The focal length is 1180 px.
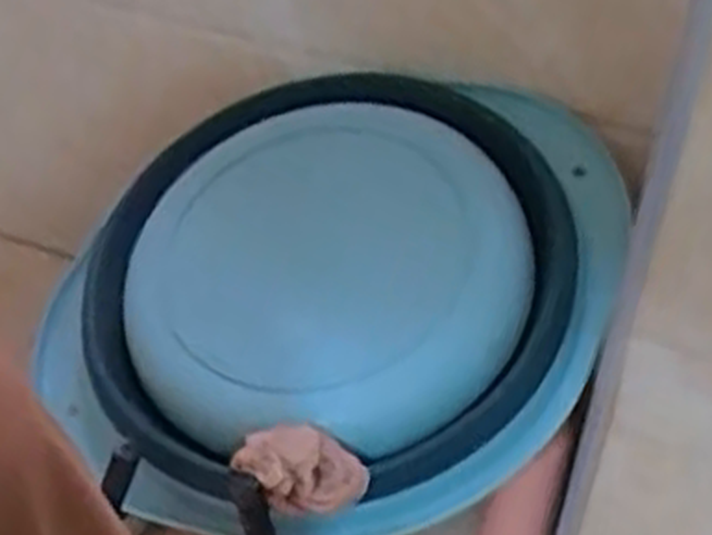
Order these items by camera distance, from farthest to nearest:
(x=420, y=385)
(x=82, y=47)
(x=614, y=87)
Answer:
(x=82, y=47) > (x=614, y=87) > (x=420, y=385)

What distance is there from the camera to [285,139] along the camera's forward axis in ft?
2.820

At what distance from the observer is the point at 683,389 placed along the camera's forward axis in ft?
2.298

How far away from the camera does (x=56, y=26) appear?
982mm

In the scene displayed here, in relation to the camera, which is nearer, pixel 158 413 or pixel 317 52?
pixel 158 413

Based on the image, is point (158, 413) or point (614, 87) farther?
point (614, 87)

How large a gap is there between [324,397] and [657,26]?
0.345m

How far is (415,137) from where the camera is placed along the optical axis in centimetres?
83.5

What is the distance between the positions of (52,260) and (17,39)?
258mm

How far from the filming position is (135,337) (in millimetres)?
779

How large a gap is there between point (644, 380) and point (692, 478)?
8.0 centimetres

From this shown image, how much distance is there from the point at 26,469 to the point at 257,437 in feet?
0.972

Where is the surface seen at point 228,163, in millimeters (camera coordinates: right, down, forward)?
(-93, -75, 859)

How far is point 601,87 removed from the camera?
0.887 m

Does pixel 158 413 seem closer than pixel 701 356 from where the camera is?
No

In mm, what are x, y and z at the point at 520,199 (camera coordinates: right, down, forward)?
(113, -47, 811)

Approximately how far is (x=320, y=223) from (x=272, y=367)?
128 millimetres

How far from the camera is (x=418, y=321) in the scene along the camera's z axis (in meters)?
0.773

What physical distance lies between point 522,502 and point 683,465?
0.152m

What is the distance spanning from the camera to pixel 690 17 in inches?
30.82

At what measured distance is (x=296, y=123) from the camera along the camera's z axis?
86.8 centimetres

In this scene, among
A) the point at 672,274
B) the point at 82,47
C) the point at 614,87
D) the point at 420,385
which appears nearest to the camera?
the point at 672,274

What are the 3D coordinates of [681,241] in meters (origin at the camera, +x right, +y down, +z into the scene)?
(0.179, -0.014, 0.654)
